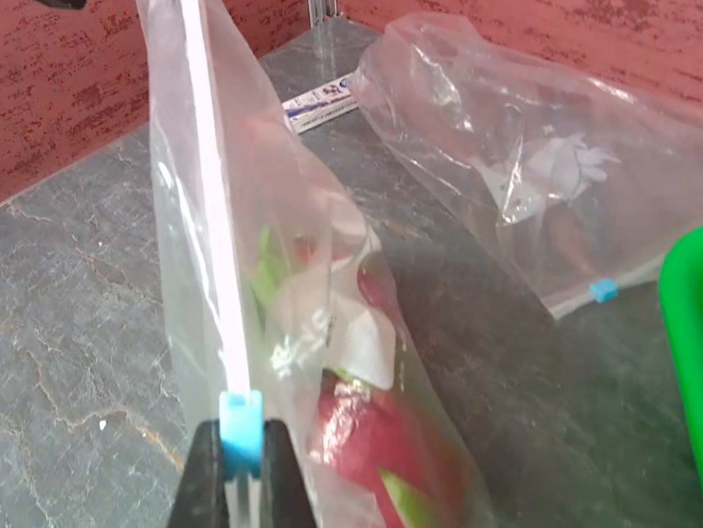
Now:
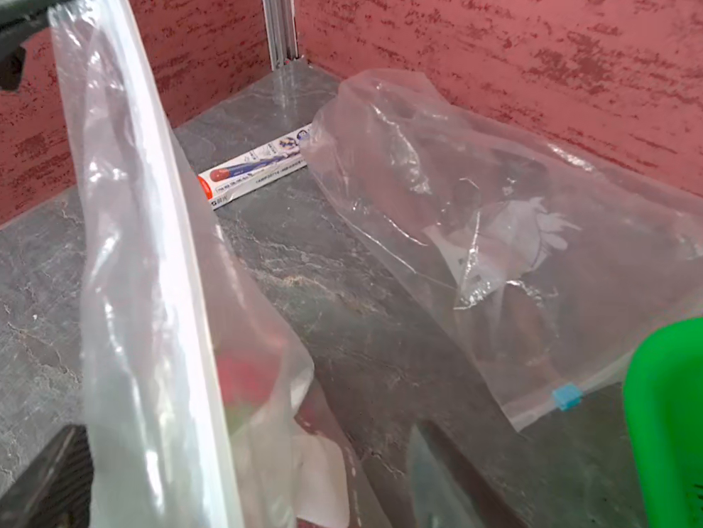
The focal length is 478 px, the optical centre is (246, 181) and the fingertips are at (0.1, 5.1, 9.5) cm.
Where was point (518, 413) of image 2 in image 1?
[556, 304]
